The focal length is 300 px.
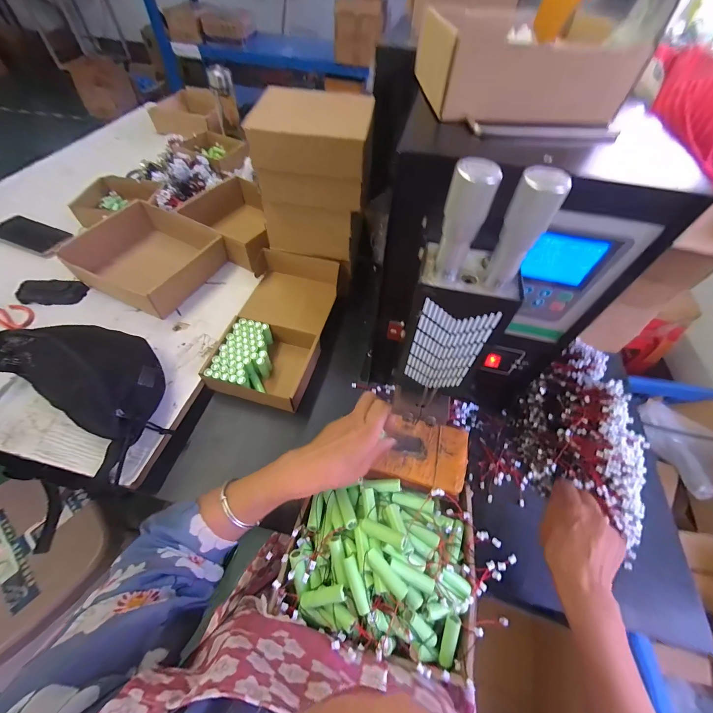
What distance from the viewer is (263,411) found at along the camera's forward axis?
47.4cm

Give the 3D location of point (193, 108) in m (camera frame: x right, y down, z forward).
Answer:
(-0.674, -1.020, 1.242)

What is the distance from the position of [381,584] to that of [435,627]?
3.51 inches

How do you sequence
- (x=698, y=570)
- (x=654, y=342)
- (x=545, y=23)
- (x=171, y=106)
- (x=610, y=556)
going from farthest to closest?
(x=171, y=106) > (x=654, y=342) > (x=698, y=570) > (x=610, y=556) > (x=545, y=23)

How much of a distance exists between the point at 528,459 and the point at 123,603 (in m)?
0.506

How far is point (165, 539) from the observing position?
1.027 ft

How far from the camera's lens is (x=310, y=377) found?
1.792ft

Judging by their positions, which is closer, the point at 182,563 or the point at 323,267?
the point at 182,563

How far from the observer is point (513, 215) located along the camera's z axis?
0.529 ft

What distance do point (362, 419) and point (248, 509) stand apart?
0.154 meters

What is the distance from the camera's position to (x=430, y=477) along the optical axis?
0.359 m

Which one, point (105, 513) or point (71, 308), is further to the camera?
point (105, 513)

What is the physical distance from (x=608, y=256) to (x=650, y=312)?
0.280 meters

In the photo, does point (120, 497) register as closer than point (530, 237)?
No

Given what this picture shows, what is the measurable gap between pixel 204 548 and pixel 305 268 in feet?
1.442

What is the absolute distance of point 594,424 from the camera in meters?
0.439

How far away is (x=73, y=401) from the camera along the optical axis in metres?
0.423

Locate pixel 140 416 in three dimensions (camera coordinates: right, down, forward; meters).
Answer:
(-0.302, 0.084, 0.423)

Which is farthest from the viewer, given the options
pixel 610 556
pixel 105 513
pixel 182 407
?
pixel 105 513

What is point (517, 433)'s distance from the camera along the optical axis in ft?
1.591

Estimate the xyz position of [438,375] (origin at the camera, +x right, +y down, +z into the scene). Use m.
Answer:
(0.073, 0.017, 0.268)

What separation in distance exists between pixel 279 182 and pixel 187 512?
476 mm

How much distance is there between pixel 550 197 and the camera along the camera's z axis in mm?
148
